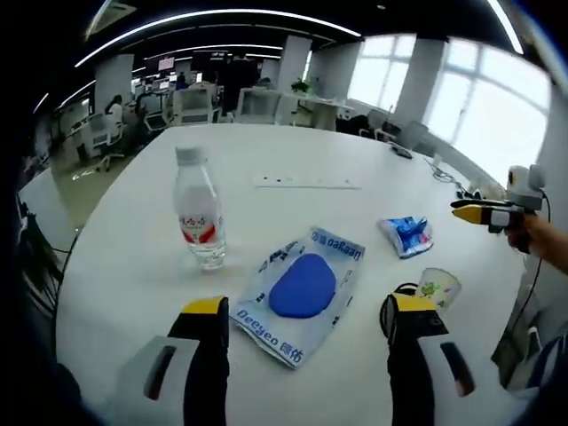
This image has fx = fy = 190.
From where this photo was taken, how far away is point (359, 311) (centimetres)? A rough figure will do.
24
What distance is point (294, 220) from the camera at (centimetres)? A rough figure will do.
36
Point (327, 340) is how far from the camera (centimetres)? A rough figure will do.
20
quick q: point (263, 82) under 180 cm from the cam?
no
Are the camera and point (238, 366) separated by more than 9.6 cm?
yes
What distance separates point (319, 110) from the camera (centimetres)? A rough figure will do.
342
